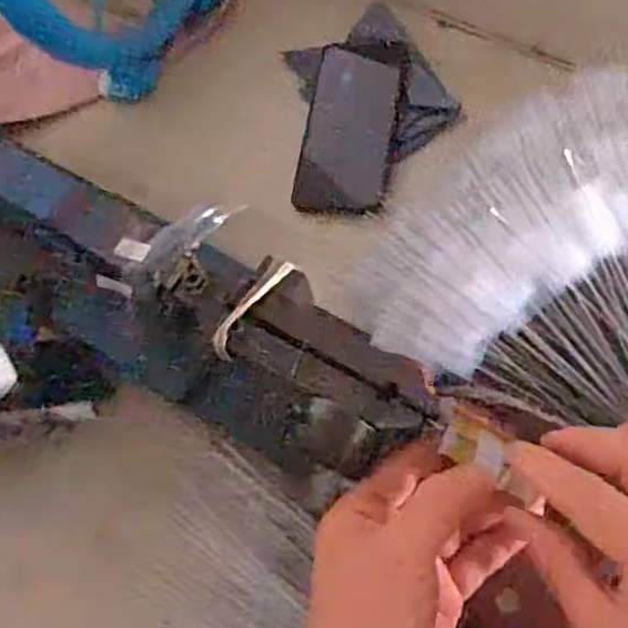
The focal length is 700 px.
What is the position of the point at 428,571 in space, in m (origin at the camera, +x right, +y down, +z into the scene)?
(0.047, 0.100, 0.283)

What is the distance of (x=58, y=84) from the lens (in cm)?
63.8

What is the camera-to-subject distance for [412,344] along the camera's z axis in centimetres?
41.8

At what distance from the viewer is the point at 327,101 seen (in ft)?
1.931

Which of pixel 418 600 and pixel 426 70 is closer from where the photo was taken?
pixel 418 600

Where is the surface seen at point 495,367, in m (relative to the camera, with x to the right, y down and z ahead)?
(0.110, 0.031, 0.415)

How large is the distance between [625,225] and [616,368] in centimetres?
9.5

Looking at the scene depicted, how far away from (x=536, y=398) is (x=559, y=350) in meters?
0.036

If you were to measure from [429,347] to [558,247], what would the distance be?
0.319ft

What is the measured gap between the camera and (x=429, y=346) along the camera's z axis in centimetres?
41.5

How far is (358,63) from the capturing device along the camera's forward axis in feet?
1.945

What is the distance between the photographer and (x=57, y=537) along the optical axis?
1.659ft

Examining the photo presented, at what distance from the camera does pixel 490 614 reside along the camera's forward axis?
39.2 centimetres

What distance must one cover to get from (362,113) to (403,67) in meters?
0.058

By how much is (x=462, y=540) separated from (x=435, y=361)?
11.7cm

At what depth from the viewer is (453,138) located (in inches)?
21.36

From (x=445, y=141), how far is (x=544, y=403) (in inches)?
9.14

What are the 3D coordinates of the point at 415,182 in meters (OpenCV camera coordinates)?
(0.082, -0.104, 0.540)

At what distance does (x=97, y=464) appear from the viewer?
51.5 cm
